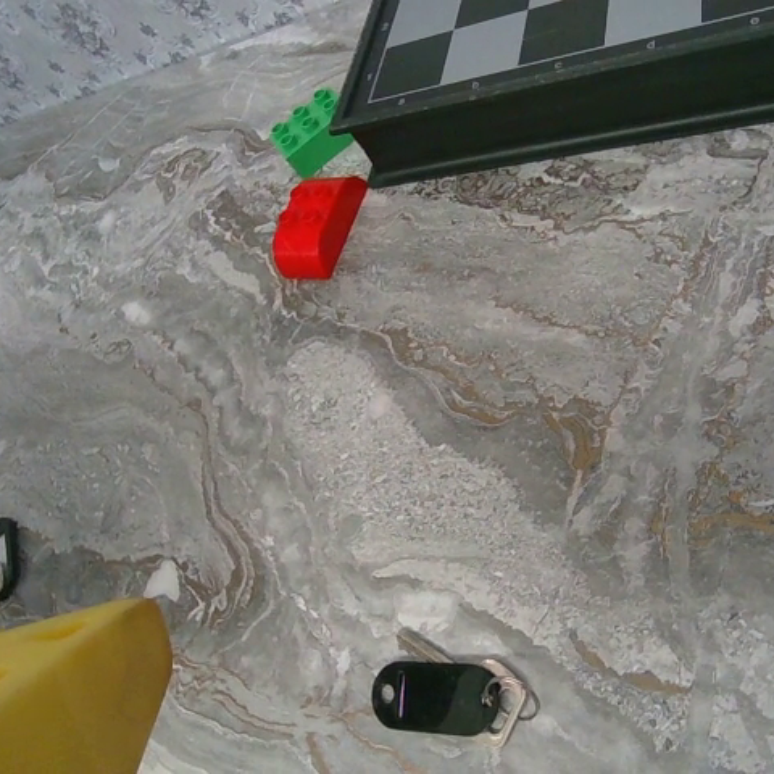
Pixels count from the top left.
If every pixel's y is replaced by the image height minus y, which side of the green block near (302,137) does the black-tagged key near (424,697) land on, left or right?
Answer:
right
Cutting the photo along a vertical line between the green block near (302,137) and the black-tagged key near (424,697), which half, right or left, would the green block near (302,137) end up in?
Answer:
left
